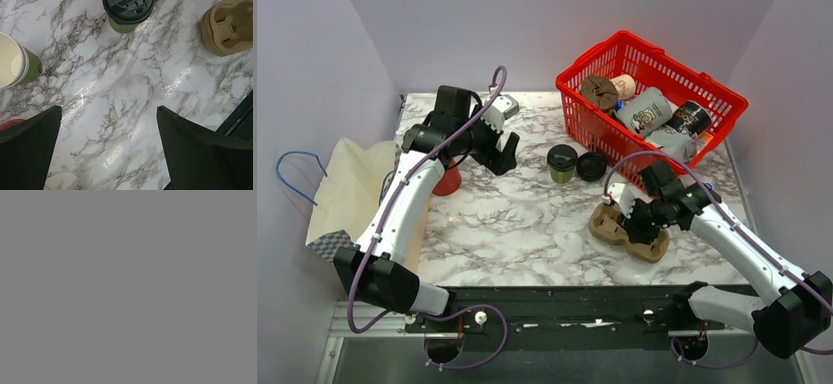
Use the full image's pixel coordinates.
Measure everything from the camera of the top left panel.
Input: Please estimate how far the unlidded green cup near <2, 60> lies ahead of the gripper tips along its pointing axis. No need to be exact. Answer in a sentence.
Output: Only counting the approach direction, the unlidded green cup near <2, 60> is forward of the fingertip plane by 16 cm.
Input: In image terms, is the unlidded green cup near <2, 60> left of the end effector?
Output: Yes.
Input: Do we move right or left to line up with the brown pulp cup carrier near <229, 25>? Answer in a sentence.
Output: The brown pulp cup carrier near <229, 25> is positioned to the gripper's right.
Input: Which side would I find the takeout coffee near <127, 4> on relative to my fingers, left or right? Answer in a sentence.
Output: For alignment with the takeout coffee near <127, 4>, the direction of travel is right.
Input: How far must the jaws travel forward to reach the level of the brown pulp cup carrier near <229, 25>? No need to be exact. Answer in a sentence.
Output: Moving straight along its axis, the tool tip reaches the level of the brown pulp cup carrier near <229, 25> after 26 cm.
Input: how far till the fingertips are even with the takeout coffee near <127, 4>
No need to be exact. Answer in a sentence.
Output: The remaining forward travel before the fingers are even with the takeout coffee near <127, 4> is 20 cm.
